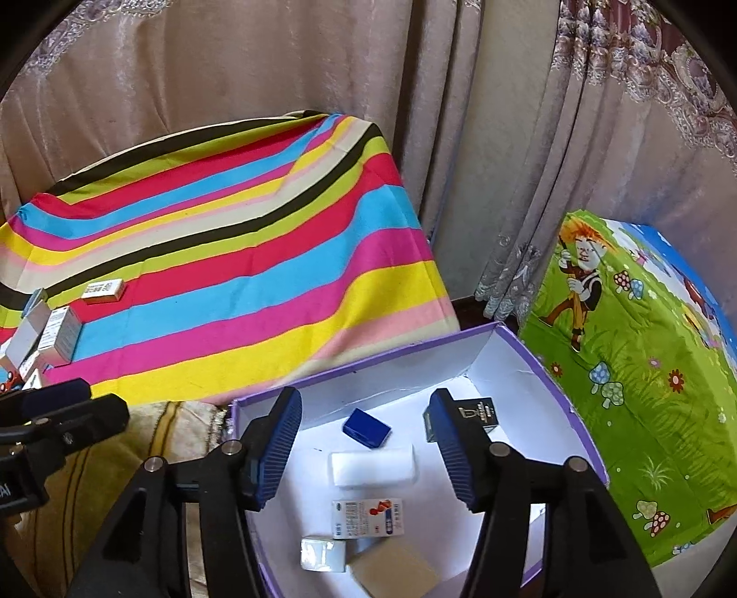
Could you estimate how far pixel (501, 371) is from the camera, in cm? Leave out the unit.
32.0
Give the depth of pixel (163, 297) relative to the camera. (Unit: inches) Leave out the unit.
11.4
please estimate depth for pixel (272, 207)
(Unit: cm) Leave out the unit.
43.6
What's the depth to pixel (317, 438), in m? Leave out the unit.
0.306
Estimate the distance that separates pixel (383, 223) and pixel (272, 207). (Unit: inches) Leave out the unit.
9.5
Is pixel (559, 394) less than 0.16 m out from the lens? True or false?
false
